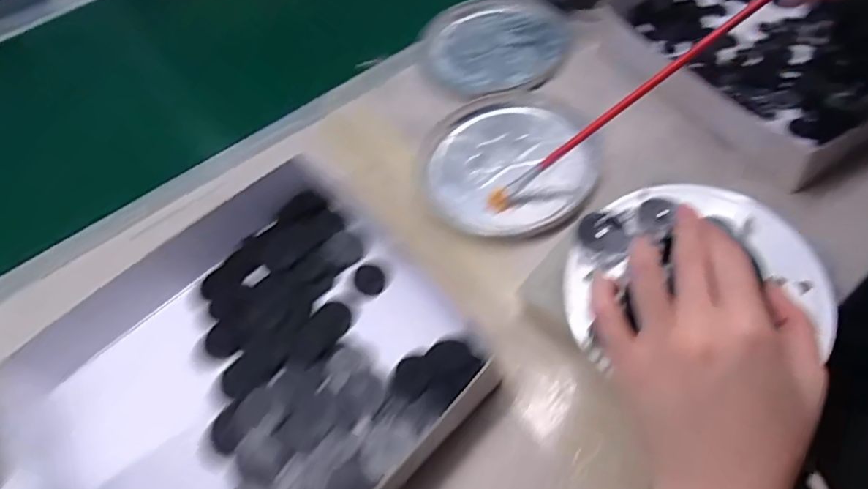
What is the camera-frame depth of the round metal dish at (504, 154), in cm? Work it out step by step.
Edge pixels: (421, 165), (600, 165)
Real size across the view ~ 12.9 cm
Apparent size = 600 - 421 = 179 px
Focal length ~ 530 px
Distance from the camera = focal length * real size / apparent size = 530 * 12.9 / 179 = 38.2 cm
